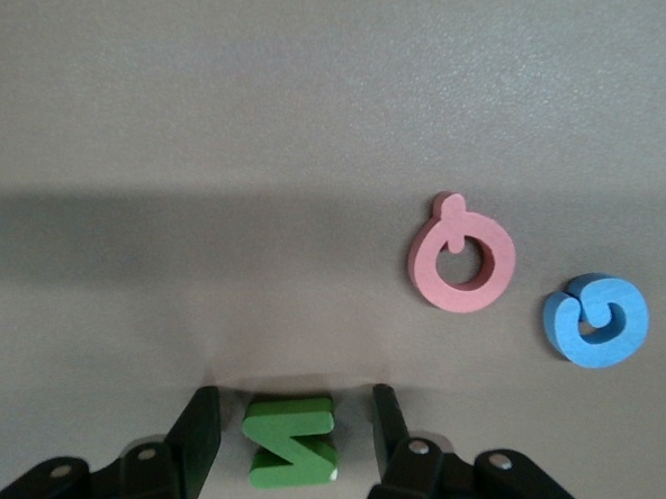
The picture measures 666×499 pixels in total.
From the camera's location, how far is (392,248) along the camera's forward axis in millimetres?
144

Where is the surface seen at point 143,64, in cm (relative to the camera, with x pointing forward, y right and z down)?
(12.9, -5.7, -5.6)

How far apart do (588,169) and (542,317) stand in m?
0.051

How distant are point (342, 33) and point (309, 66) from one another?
14 millimetres

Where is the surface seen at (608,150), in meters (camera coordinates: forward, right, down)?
(0.141, 0.089, -0.032)

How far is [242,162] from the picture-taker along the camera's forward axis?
0.447ft

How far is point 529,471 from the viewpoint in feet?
0.334

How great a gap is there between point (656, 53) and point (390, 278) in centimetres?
10.8

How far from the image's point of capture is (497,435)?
0.523ft

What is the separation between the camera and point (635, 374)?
0.157m

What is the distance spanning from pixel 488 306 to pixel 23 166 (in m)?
0.158

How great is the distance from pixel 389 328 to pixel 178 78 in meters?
0.105

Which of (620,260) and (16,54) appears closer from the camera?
(16,54)

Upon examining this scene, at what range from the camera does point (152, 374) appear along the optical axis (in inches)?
5.86

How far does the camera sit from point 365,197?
0.140 metres

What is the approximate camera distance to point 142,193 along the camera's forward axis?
5.38 inches

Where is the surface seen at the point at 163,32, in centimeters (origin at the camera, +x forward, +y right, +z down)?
(12.8, -5.1, -6.5)

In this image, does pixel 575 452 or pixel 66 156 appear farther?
pixel 575 452

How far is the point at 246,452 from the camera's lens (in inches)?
6.16

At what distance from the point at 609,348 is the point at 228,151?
141 millimetres

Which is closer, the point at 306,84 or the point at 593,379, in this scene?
the point at 306,84
